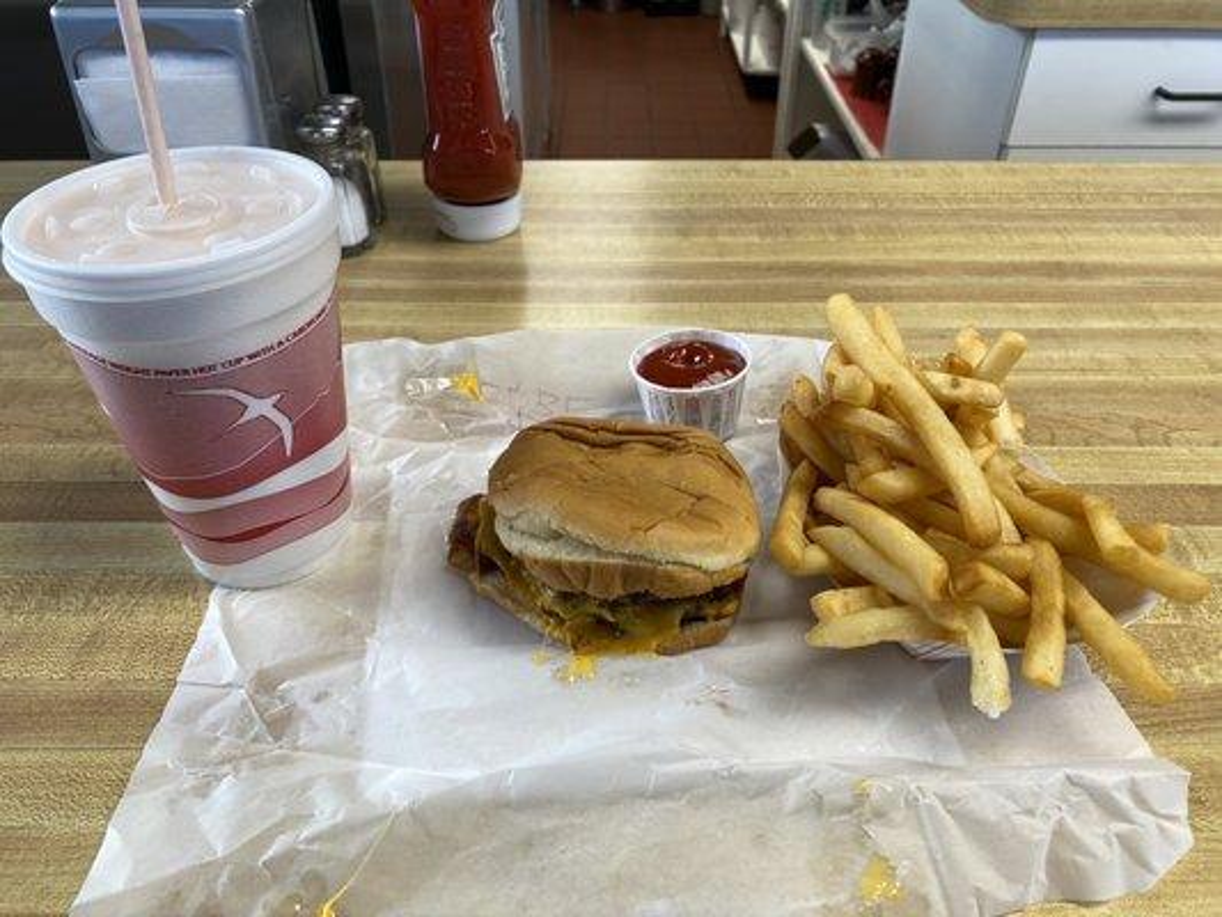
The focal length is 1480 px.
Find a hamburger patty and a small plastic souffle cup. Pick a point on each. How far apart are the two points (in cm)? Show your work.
Hamburger patty: at (572, 606), depth ≈ 53.4 cm
Small plastic souffle cup: at (693, 400), depth ≈ 61.6 cm
Offset in the image plane ≈ 9.1 cm
Depth offset = 61.6 - 53.4 = 8.2 cm
Distance = √(offset in the image plane² + depth offset²) = √(9.1² + 8.2²) = 12.2 cm
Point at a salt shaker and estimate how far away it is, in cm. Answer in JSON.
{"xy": [345, 179], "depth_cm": 76.0}
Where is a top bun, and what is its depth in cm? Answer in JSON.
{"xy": [624, 507], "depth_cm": 51.9}
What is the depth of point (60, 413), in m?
0.65
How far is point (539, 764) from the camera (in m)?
0.49
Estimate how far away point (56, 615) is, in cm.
54.5
